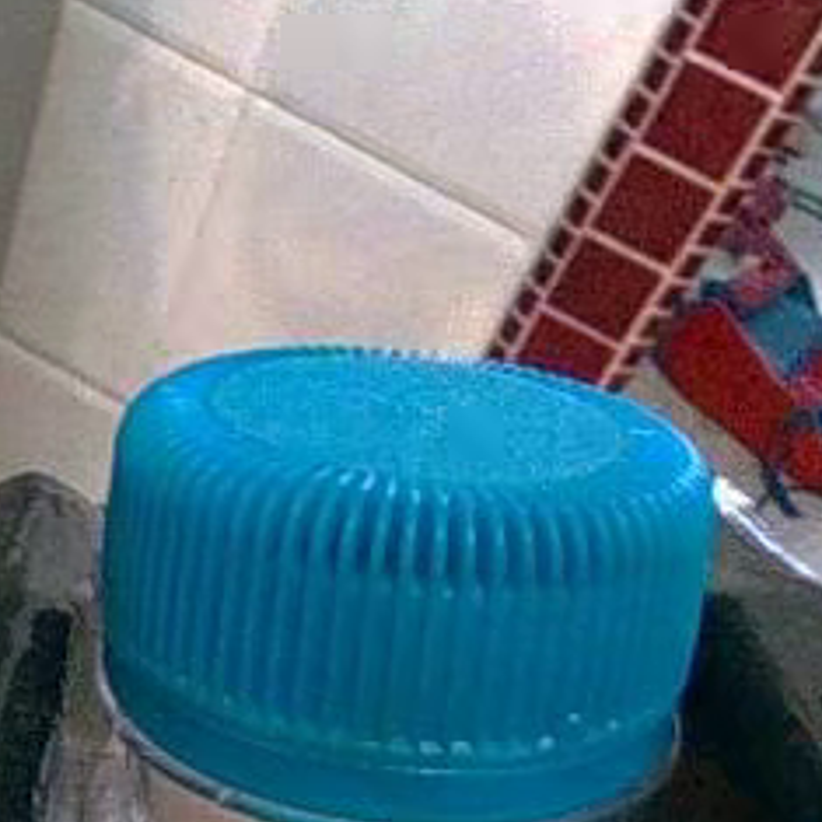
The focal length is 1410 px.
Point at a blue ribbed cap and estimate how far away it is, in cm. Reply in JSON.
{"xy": [407, 582], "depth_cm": 6.1}
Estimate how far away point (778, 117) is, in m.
0.62
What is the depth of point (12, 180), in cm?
76.1
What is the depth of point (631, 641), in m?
0.07
